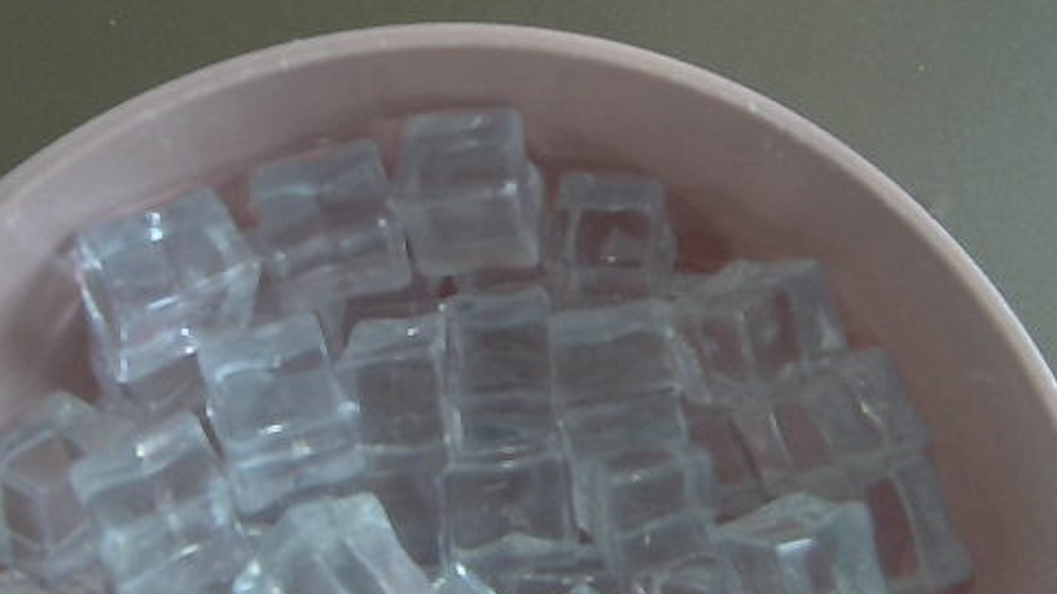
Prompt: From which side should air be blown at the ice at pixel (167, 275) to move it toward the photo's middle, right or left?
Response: left

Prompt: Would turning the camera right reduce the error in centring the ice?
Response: no

